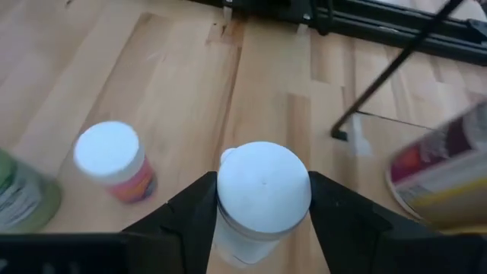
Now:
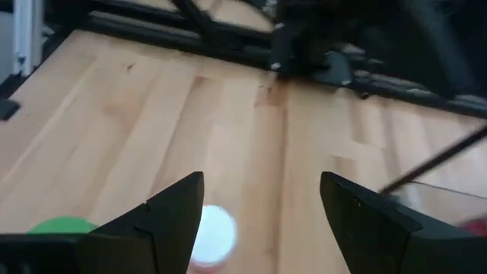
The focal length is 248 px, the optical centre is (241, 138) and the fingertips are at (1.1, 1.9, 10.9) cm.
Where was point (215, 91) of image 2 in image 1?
[163, 29]
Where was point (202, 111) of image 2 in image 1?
[147, 48]
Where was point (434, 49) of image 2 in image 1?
out of view
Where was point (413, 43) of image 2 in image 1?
out of view
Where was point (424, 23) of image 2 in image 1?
out of view
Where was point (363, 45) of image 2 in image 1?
out of view
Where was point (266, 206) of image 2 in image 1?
[207, 139]
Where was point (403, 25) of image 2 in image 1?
out of view
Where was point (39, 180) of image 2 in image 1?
out of view
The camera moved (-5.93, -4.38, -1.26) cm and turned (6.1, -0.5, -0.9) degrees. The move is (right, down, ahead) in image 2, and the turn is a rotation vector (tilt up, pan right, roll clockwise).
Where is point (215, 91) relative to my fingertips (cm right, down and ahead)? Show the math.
Same point in image 1: (163, 29)
Lens distortion: small
Without the rotation = (163, 29) rotated by (-6.1, 0.5, 0.9) degrees = (170, 58)
Shift in x = 170 - 215 = -45 px
Pixels from centre = 170 - 241 = -71 px
Depth = (focal length * move right - pixels from centre * move ahead) / shift = (248 * (-5.93) - (-71) * (-1.26)) / (-45) = (-1470.64 - 89.46) / (-45) = -1560.1 / (-45) = 34.7 cm
Right of the camera = (x - centre x) * depth / focal length = (215 - 241) * 34.7 / 248 = -3.6 cm
Down from the camera = (y - centre y) * depth / focal length = (91 - 138) * 34.7 / 248 = -6.6 cm
From the fingertips = (right, down, depth) - fingertips = (-3.6, -6.6, 34.7) - (1.1, 1.9, 10.9) = (-4.7, -8.5, 23.8) cm
Would closing now pinch that exact spot? no
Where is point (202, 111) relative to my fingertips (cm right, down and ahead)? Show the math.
Same point in image 1: (147, 48)
Lens distortion: small
Without the rotation = (147, 48) rotated by (-6.1, 0.5, 0.9) degrees = (154, 76)
Shift in x = 154 - 202 = -48 px
Pixels from centre = 154 - 241 = -87 px
Depth = (focal length * move right - pixels from centre * move ahead) / shift = (248 * (-5.93) - (-87) * (-1.26)) / (-48) = (-1470.64 - 109.62) / (-48) = -1580.26 / (-48) = 32.9 cm
Right of the camera = (x - centre x) * depth / focal length = (202 - 241) * 32.9 / 248 = -5.2 cm
Down from the camera = (y - centre y) * depth / focal length = (111 - 138) * 32.9 / 248 = -3.6 cm
From the fingertips = (right, down, depth) - fingertips = (-5.2, -3.6, 32.9) - (1.1, 1.9, 10.9) = (-6.3, -5.5, 22.0) cm
Would closing now pinch that exact spot? no
